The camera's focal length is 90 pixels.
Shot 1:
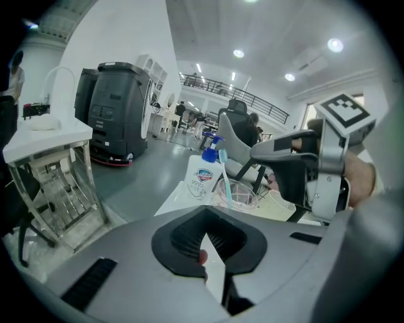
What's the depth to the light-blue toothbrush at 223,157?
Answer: approx. 21.5 cm
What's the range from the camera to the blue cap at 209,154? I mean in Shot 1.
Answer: approx. 18.7 cm
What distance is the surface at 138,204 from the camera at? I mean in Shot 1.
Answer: approx. 58.9 cm
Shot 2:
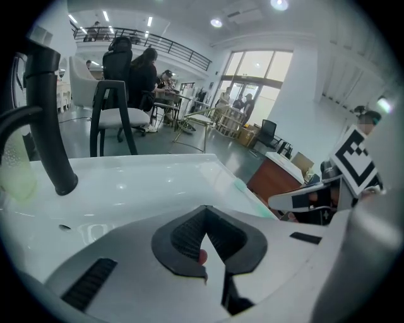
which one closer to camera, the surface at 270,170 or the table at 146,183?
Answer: the table at 146,183
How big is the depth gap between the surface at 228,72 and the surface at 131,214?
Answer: approx. 380.9 cm
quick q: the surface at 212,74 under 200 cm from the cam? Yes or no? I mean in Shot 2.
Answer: no
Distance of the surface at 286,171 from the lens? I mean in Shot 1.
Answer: approx. 10.8 cm
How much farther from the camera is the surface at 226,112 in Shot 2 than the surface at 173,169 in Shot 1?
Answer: 159.3 cm
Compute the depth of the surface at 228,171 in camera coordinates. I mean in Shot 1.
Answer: approx. 69.1 cm
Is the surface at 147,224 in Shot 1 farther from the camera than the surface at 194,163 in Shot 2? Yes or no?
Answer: no
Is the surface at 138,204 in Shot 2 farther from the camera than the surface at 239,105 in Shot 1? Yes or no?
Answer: no
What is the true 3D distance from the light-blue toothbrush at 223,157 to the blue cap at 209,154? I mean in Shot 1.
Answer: approx. 4.4 cm
